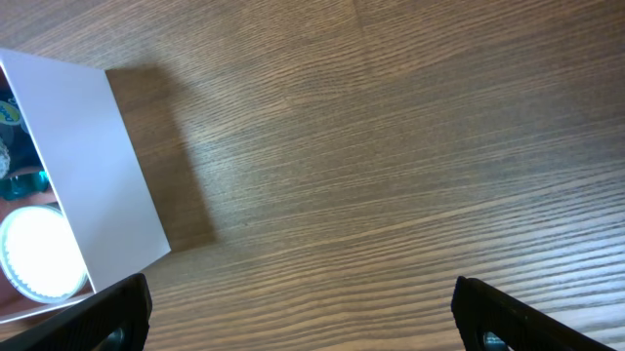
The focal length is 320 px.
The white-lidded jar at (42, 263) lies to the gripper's left.
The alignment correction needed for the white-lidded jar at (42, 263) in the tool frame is 21.4 centimetres to the left and 9.7 centimetres down.
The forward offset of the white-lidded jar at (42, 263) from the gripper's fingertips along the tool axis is 12.4 centimetres.
